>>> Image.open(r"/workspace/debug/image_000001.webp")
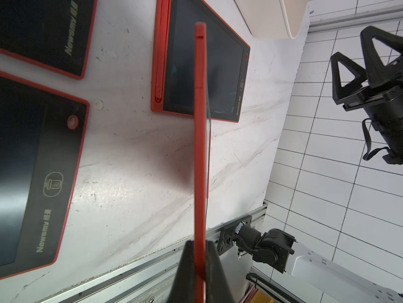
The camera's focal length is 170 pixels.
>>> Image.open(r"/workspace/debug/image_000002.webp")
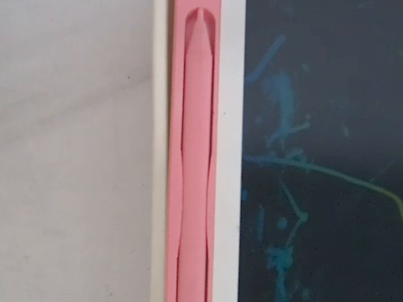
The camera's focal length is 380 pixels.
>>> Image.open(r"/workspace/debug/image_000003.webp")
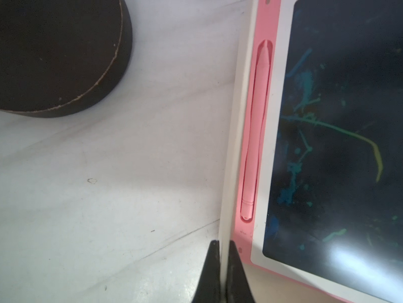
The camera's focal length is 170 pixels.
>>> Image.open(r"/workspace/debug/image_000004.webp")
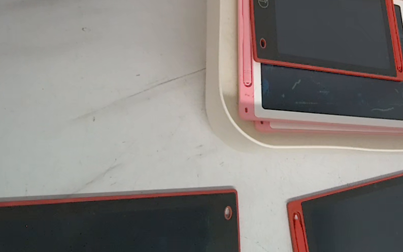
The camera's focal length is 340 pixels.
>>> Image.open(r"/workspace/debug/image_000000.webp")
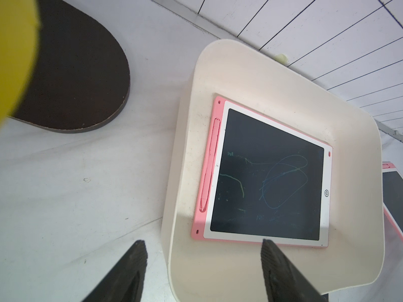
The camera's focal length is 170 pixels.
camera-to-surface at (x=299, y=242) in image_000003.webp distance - 109 mm.
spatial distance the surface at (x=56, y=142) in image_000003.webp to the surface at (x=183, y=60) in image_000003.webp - 112 mm.
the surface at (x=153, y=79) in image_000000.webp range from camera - 221 mm.
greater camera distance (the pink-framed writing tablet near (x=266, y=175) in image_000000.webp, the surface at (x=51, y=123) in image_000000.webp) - The pink-framed writing tablet near (x=266, y=175) in image_000000.webp.
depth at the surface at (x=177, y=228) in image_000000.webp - 211 mm.
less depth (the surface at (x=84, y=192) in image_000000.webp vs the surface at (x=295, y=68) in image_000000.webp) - The surface at (x=84, y=192) in image_000000.webp.
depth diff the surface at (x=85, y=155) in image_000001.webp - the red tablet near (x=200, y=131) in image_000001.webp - 85 mm.
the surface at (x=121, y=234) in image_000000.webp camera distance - 190 mm.
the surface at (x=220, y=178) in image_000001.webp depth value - 378 mm.
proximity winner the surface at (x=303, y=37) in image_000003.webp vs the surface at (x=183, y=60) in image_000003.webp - The surface at (x=303, y=37) in image_000003.webp.
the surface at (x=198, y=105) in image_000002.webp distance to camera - 126 mm.
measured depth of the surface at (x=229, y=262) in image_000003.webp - 68 mm.
